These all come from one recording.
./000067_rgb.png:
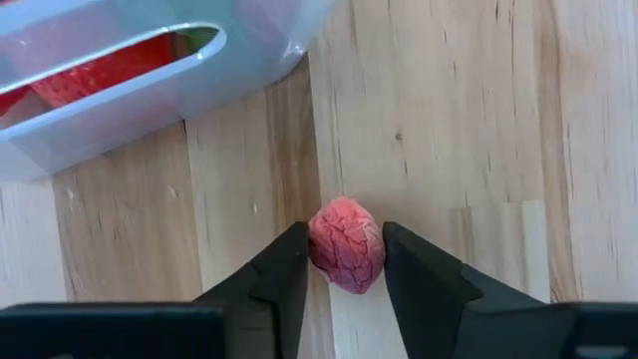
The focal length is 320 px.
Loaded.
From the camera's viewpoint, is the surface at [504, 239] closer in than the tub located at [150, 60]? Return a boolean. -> false
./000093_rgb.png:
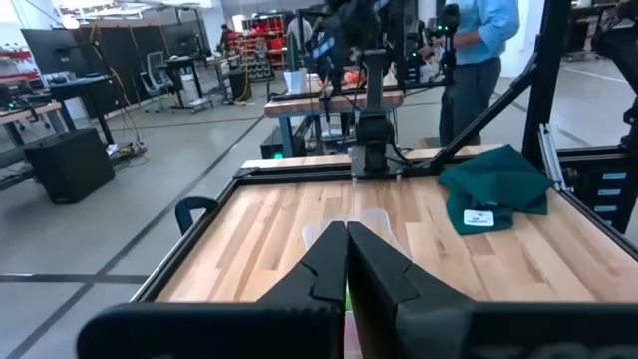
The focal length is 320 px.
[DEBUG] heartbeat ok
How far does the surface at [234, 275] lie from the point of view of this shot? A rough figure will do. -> ~53 cm
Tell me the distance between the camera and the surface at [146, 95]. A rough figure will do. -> ~509 cm
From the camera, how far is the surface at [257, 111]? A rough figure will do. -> ~518 cm
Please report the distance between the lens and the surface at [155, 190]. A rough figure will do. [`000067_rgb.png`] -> ~11 cm
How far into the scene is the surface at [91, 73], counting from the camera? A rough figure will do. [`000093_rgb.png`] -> ~360 cm
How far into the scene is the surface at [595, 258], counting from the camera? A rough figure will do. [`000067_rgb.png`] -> ~13 cm
